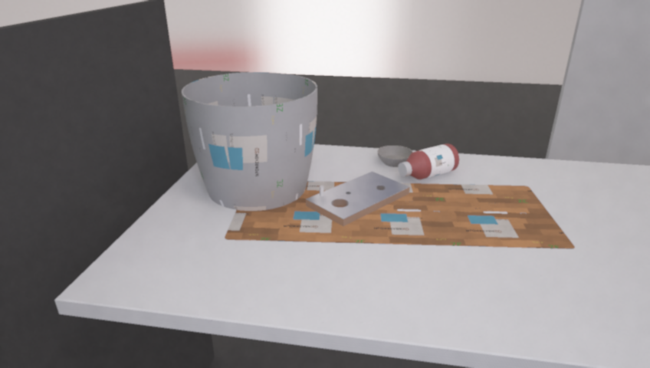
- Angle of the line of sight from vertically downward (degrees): 64
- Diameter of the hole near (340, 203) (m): 0.034
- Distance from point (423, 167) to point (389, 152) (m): 0.156
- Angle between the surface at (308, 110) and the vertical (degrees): 1
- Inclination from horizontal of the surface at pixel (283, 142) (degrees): 85
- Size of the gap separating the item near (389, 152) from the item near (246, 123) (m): 0.178
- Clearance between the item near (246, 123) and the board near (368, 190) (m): 0.028
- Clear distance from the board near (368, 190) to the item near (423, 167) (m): 0.025
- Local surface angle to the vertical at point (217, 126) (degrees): 3
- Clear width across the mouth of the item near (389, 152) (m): 0.080
